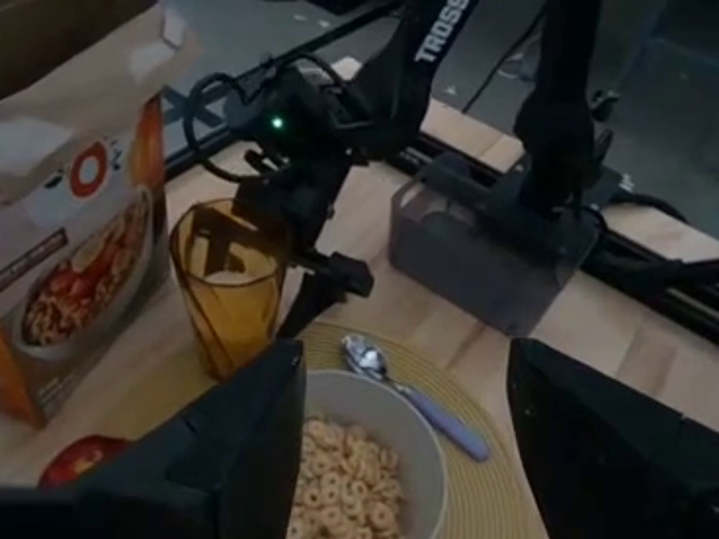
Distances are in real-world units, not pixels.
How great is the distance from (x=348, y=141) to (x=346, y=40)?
2.600 metres

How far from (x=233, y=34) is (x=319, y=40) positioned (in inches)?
15.40

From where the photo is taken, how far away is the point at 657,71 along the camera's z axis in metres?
3.161

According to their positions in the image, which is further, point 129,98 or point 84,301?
point 84,301

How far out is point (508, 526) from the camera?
0.521m

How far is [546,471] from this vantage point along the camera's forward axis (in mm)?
90

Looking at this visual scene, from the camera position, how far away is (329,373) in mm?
521

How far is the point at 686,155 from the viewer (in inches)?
105.12

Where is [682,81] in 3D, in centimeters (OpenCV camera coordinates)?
(161.6, -94.3, 313.1)

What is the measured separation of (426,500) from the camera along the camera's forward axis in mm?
476

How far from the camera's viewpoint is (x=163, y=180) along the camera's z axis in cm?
54.8

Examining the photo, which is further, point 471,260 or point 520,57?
point 520,57

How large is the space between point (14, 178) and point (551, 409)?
334 mm

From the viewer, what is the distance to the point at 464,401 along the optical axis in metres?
0.598

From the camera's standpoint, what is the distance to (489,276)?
63.2 centimetres

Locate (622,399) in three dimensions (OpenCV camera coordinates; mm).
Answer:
(33, 17, 81)

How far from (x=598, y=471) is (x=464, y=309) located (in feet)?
1.996

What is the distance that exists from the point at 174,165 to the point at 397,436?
0.434m

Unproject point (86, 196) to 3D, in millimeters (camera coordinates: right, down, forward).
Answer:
(-189, -51, 435)

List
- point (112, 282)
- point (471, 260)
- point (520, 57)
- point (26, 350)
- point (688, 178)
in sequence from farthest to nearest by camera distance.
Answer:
point (520, 57) > point (688, 178) > point (471, 260) > point (112, 282) > point (26, 350)

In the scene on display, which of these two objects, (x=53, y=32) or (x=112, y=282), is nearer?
(x=53, y=32)

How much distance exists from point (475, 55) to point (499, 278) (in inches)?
102.43

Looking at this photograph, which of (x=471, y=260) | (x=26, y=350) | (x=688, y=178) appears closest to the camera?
(x=26, y=350)
